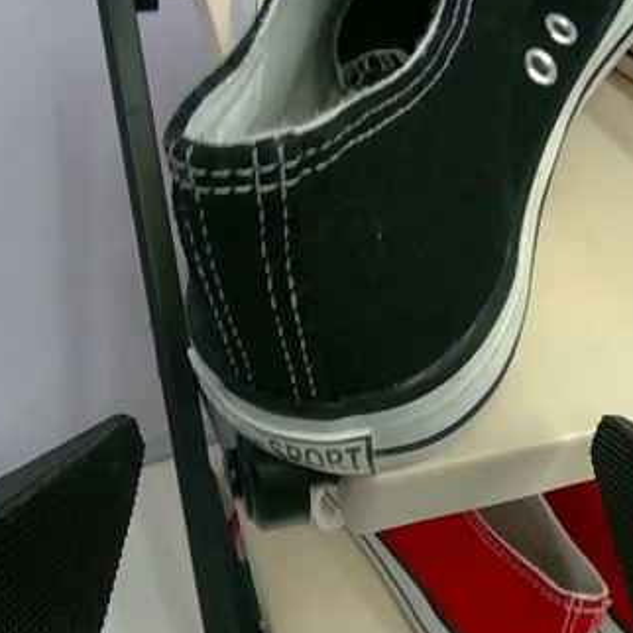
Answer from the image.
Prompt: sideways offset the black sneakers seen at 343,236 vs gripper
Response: left 0.003m

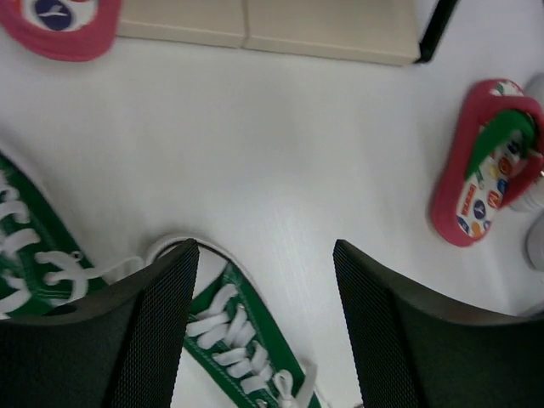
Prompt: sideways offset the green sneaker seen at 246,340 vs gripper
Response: left 0.019m

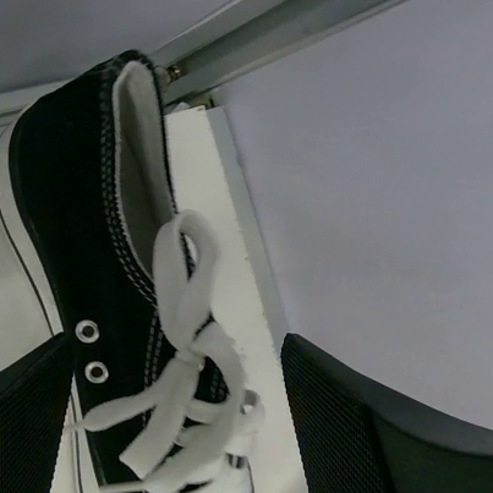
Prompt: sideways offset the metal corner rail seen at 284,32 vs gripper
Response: right 0.051m

